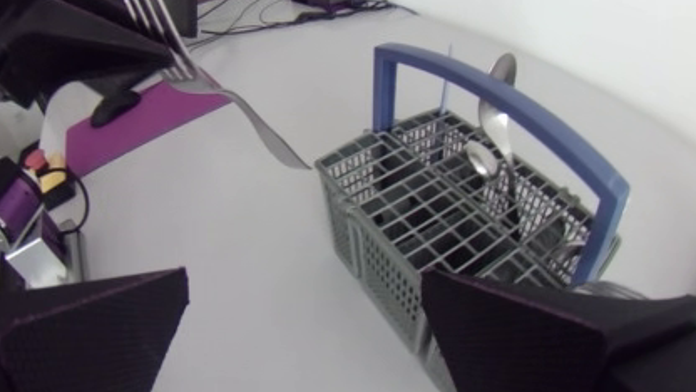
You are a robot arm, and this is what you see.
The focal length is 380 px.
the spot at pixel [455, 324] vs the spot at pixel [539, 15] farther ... The spot at pixel [539, 15].
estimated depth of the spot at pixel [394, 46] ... 26.9cm.
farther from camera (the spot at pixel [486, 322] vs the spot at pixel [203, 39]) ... The spot at pixel [203, 39].
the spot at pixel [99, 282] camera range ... 6.3cm.
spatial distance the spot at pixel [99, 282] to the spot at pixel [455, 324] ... 8.1cm.
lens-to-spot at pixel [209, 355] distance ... 32.1cm.
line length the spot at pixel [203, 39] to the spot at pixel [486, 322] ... 109.0cm.
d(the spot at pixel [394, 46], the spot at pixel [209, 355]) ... 31.5cm.
